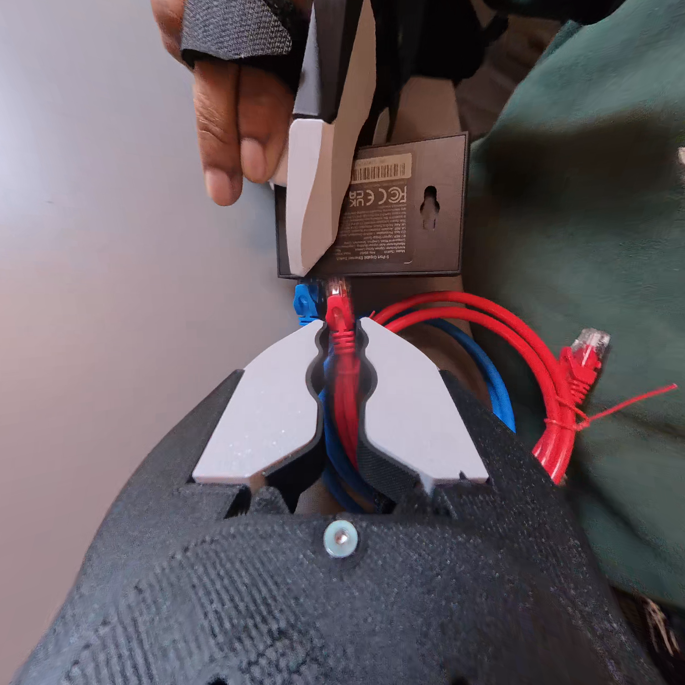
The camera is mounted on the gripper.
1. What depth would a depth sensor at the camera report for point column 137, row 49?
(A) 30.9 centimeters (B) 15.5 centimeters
(B)
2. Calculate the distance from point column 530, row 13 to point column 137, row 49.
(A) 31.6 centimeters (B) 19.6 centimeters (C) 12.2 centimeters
(B)
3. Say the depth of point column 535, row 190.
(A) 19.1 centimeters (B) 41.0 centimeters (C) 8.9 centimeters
(A)
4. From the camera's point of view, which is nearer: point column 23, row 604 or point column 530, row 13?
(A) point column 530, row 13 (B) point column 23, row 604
(B)
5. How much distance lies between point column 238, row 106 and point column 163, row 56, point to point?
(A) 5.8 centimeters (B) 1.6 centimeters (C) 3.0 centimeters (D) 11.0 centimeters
(D)
